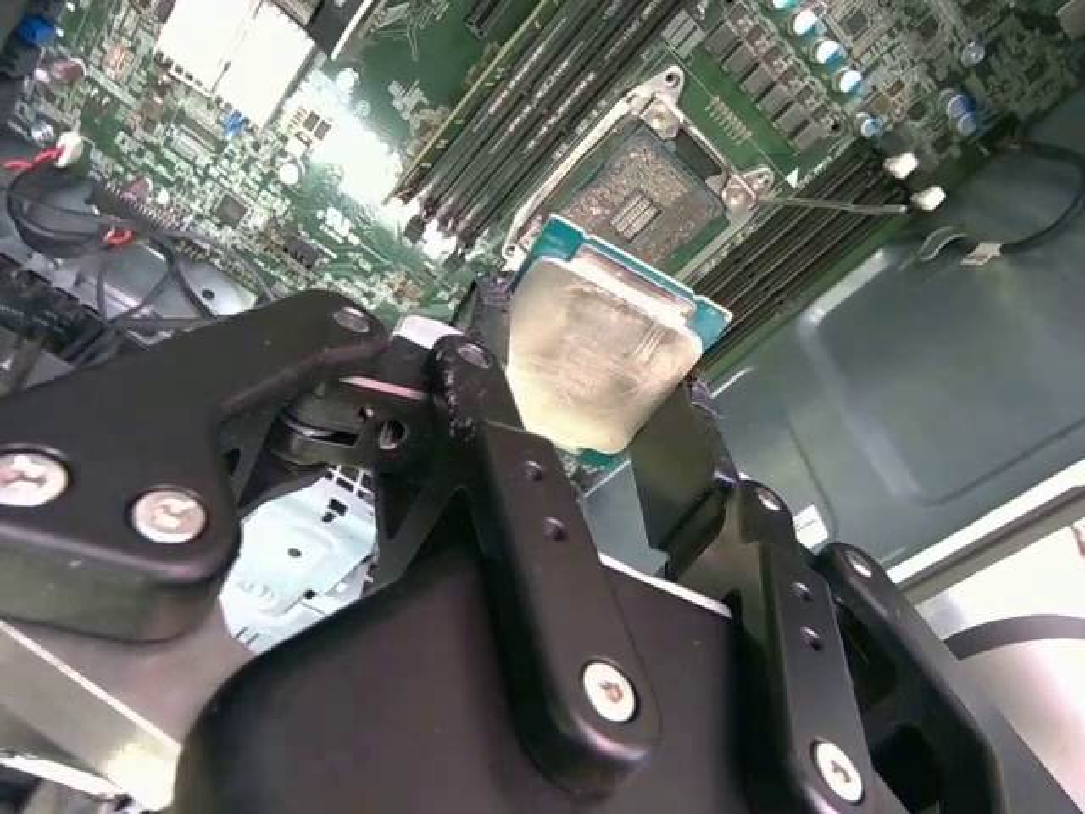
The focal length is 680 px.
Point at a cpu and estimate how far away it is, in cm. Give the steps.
Pixel: (602, 365)
Edges: (510, 302), (671, 394)
Span in pixels = √((671 − 510)² + (394 − 302)²) = 185 px
Real span ≈ 4.2 cm
Distance = focal length × real span / span in pixels = 680 × 4.2 / 185 = 15.4 cm
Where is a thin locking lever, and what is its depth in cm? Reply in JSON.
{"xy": [831, 204], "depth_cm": 28.1}
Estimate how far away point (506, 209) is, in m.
0.28
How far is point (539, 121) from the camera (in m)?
0.26
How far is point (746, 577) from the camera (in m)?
0.10
